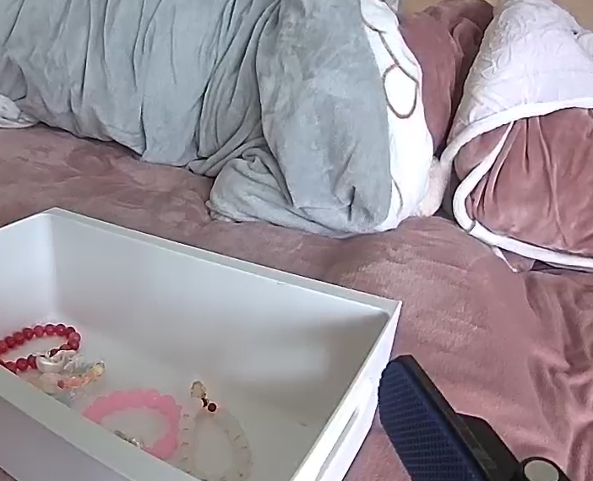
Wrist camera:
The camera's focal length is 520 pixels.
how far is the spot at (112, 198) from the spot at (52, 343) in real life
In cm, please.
34.7 centimetres
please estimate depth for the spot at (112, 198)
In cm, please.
69.8 centimetres
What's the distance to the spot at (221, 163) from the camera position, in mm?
770 millimetres
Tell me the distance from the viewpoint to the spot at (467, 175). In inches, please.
28.0 inches
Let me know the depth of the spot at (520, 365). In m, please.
0.470 metres
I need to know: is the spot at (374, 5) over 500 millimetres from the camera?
yes
